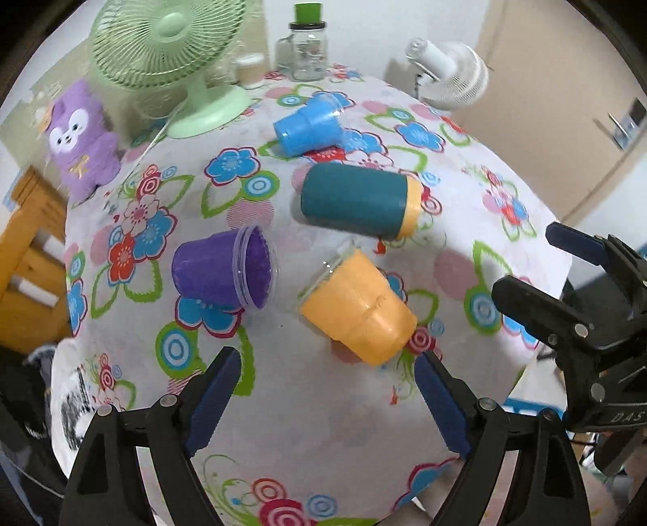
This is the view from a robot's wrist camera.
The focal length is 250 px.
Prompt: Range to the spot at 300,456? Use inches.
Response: 6.9 in.

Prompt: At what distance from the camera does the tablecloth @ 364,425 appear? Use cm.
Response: Approximately 18.7 cm.

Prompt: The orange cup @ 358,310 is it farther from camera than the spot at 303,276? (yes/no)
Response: No

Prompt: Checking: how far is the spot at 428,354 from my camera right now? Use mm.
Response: Looks like 106 mm.

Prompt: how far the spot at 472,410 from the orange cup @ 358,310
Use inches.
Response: Approximately 4.1 in.

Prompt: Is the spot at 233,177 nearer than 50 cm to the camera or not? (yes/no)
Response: Yes

